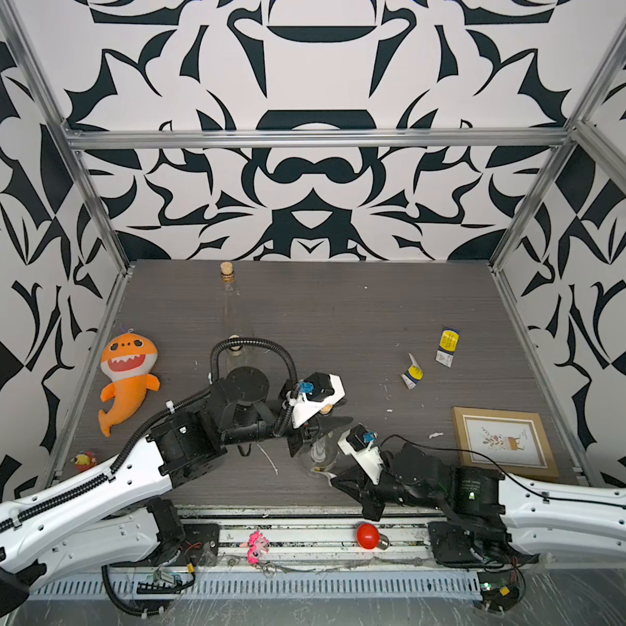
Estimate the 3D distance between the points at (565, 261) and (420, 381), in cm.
46.0
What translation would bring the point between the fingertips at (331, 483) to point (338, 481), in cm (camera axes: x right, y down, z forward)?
1.1, -1.2, -1.9
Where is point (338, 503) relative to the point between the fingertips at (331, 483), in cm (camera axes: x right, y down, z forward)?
2.1, 7.0, 6.5
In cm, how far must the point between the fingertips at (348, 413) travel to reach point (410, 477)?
12.6
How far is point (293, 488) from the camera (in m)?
0.826
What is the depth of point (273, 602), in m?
0.700
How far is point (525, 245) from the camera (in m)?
1.146
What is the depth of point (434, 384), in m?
0.977
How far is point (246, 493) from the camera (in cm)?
82.0
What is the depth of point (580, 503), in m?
0.509
